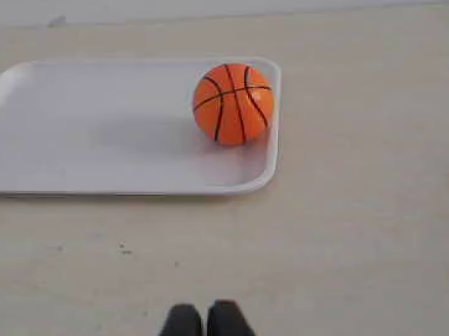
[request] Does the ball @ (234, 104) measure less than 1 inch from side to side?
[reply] no
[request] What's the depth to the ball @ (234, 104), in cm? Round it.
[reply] 42
